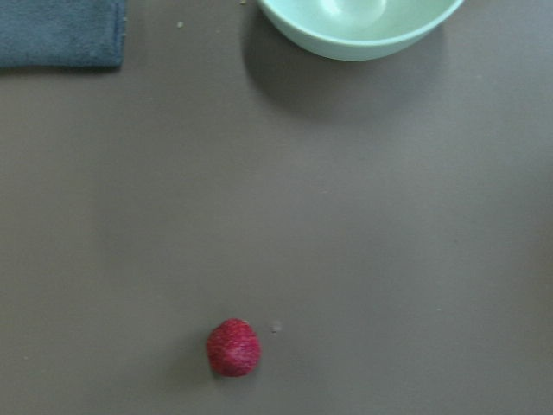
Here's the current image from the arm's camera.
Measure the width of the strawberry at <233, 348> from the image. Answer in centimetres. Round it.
roughly 3 cm
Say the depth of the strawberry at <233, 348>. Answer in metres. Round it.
Close to 0.22 m.
